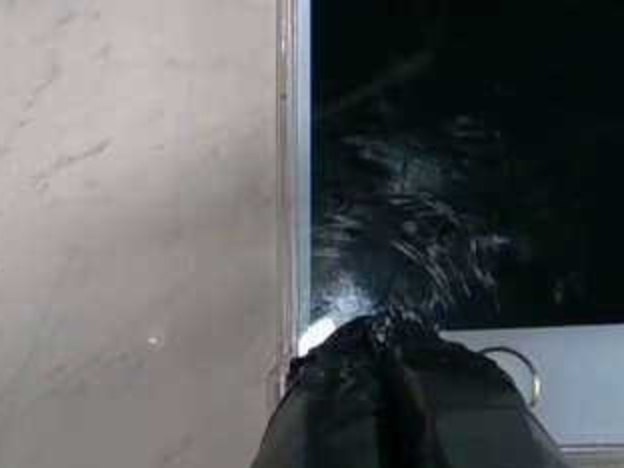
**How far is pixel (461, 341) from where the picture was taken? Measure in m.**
0.10 m

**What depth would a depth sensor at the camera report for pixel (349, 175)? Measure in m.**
0.11 m

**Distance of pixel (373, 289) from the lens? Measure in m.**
0.10 m

